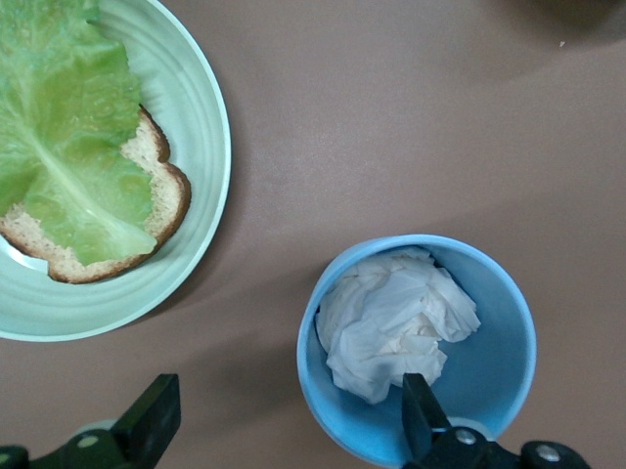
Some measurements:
Q: Where should a robot be, left or right of the plate at column 42, row 310, to push it away from the side edge of the picture it's nearest?
A: left
Q: Taking the gripper as zero, is the cup at column 481, row 388's sideways error toward the camera's right or left?
A: right
